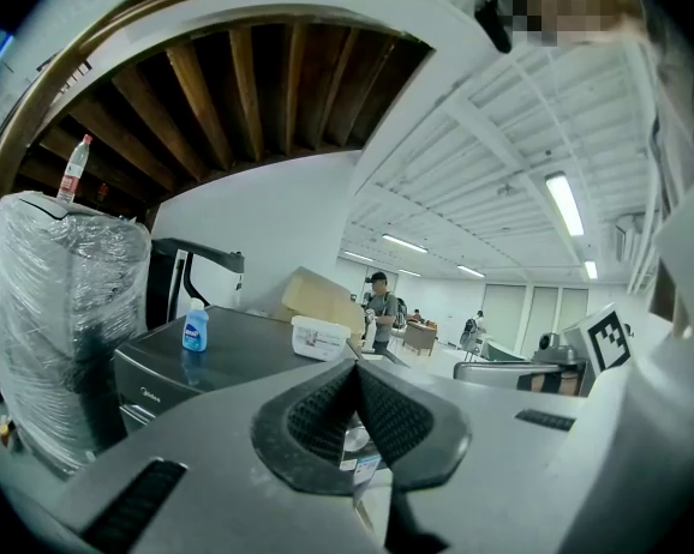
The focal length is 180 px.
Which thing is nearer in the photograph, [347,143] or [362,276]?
[347,143]

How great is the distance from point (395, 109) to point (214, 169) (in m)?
1.543

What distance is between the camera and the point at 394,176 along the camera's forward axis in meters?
2.158

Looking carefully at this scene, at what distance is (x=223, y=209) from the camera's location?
4.427 feet

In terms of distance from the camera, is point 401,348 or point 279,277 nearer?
point 279,277

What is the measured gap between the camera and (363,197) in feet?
9.509

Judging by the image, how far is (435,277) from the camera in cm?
541.5

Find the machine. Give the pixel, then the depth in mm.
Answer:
[221, 354], 350 mm

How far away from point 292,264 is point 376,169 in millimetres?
1324

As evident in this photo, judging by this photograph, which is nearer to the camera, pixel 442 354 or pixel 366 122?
pixel 366 122

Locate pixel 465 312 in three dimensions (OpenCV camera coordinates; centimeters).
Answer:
(347.4, 106.0, 472.8)

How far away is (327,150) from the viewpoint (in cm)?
151.5

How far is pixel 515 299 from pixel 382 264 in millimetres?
4076

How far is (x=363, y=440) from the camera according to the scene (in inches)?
11.22

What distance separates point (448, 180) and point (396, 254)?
122.48 inches

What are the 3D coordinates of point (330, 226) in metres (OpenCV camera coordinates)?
(-0.162, -0.507, 1.751)

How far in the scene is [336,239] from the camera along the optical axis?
1818 millimetres

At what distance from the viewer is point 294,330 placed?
47.1cm
